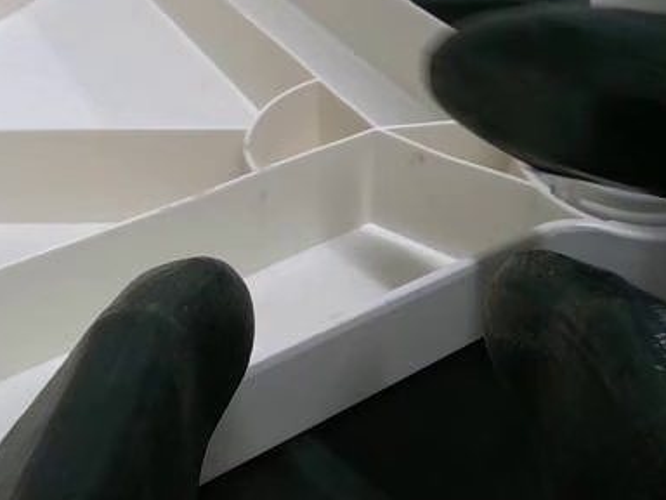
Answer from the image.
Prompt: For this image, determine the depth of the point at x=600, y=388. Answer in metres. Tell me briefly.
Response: Around 0.068 m.

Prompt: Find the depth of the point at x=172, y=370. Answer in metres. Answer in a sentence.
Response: The camera is 0.069 m from the point at x=172, y=370.

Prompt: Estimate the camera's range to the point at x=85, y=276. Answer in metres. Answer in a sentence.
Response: That's 0.146 m.

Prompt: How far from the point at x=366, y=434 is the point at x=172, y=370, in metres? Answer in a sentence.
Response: My estimate is 0.095 m.

